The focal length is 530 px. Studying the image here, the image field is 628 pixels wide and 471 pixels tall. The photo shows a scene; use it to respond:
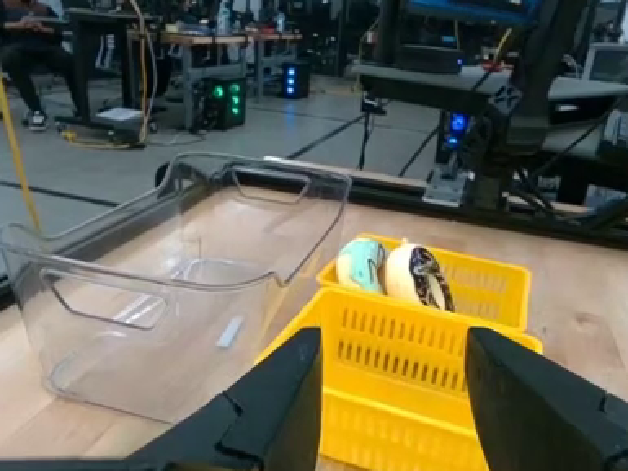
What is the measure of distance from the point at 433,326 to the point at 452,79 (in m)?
0.799

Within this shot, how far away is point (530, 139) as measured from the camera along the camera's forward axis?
64.8 cm

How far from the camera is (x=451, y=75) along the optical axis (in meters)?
1.075

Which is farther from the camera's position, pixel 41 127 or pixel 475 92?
pixel 41 127

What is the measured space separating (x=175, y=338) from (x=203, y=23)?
3.897 meters

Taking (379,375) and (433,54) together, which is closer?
(379,375)

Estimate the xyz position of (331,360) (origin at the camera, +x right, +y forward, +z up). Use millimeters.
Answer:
(14, 385, -92)

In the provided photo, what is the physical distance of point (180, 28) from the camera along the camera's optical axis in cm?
356.5

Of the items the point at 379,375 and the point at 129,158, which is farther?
the point at 129,158

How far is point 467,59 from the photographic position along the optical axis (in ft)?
3.679

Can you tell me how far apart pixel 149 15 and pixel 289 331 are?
3784mm

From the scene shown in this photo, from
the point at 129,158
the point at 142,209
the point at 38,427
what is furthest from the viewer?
the point at 129,158

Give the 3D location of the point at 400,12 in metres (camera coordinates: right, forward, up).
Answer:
(0.188, 1.143, 0.481)

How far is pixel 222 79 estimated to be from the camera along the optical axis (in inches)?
150.08

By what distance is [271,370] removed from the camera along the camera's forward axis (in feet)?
0.274

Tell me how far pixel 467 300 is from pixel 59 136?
404.9 cm

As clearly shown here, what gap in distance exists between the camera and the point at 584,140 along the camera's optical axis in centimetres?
89.8

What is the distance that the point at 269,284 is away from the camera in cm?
29.4

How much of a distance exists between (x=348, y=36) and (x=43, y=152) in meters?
2.452

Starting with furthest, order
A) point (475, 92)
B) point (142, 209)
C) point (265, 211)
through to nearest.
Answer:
point (475, 92), point (265, 211), point (142, 209)

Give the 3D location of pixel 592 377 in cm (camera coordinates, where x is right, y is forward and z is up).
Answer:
(21.3, 38.7, -10.8)

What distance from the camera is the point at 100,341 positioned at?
31.1cm

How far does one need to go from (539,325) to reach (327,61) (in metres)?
4.294
